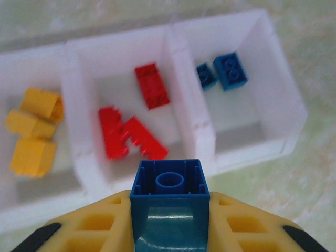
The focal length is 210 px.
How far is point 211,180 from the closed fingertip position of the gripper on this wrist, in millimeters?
200

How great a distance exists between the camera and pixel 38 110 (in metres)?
0.249

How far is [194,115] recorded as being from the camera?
0.711ft

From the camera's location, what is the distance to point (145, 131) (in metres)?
0.254

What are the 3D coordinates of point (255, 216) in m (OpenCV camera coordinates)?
(0.029, 0.030, 0.068)

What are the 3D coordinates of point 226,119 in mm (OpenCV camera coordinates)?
(85, -10, 298)

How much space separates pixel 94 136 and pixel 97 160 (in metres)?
0.025

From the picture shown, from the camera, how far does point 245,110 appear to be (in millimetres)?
304

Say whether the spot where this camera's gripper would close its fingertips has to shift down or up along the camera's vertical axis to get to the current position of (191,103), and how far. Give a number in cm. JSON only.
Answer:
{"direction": "up", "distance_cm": 5.4}

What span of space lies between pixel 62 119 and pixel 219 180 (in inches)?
9.06

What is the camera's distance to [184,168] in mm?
104

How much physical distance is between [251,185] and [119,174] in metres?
0.180

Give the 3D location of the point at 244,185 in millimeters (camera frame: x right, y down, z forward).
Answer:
(106, 82, 283)

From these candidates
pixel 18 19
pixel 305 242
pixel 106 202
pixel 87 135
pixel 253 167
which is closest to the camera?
pixel 305 242

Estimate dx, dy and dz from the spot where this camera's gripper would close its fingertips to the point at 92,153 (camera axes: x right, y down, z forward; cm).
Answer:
(-7.5, -0.3, 10.6)

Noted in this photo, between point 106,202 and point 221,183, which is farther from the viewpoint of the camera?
point 221,183

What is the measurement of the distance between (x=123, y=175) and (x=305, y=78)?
316mm

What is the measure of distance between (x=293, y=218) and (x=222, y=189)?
10.3 cm

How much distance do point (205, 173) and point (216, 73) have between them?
0.150 m

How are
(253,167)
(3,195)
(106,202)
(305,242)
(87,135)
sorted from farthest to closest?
1. (253,167)
2. (3,195)
3. (87,135)
4. (106,202)
5. (305,242)

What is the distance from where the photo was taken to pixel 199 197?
78mm

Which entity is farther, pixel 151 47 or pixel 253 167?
pixel 253 167

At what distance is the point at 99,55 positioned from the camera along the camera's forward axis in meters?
0.245

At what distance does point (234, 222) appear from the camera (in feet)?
0.230

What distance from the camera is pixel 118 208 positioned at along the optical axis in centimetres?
7.3

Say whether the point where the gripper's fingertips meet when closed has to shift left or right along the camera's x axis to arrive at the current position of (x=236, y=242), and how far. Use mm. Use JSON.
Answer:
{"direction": "right", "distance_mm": 18}

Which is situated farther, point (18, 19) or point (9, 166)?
point (18, 19)
